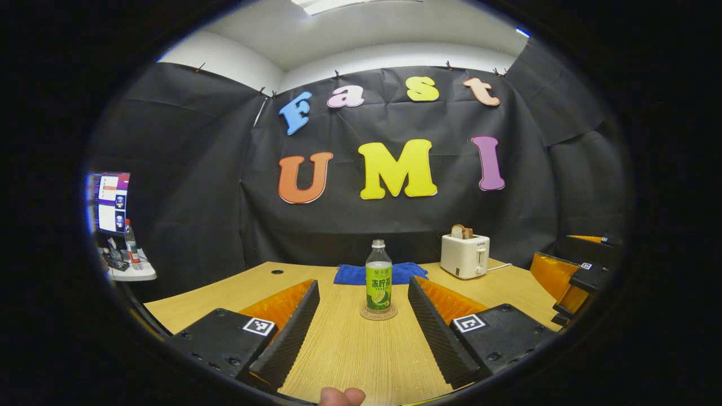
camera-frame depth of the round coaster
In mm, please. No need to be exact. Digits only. 330
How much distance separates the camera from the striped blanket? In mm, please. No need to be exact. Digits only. No striped blanket visible
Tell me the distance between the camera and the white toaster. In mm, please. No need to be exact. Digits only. 490
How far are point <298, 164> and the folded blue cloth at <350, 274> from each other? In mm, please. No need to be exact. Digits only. 640
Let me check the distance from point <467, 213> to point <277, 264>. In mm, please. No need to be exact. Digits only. 912
